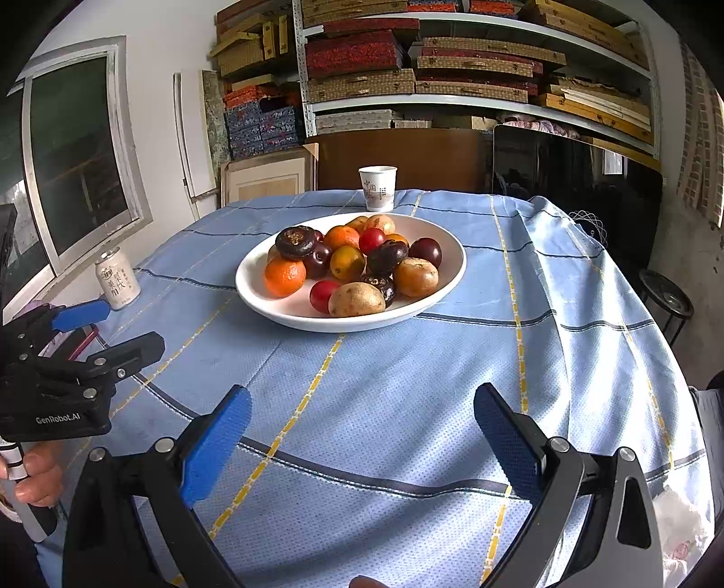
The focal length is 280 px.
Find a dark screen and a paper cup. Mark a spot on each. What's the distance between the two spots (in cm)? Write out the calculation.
Dark screen: pixel (575, 177), depth ~ 86.3 cm
Paper cup: pixel (378, 188), depth ~ 48.5 cm
Offset across the image ~ 97.4 cm
Depth offset = 86.3 - 48.5 = 37.8 cm
Distance = sqrt(offset across the image**2 + depth offset**2) = sqrt(97.4**2 + 37.8**2) = 104.5 cm
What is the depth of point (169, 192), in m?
1.153
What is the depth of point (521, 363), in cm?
19.9
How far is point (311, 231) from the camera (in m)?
0.279
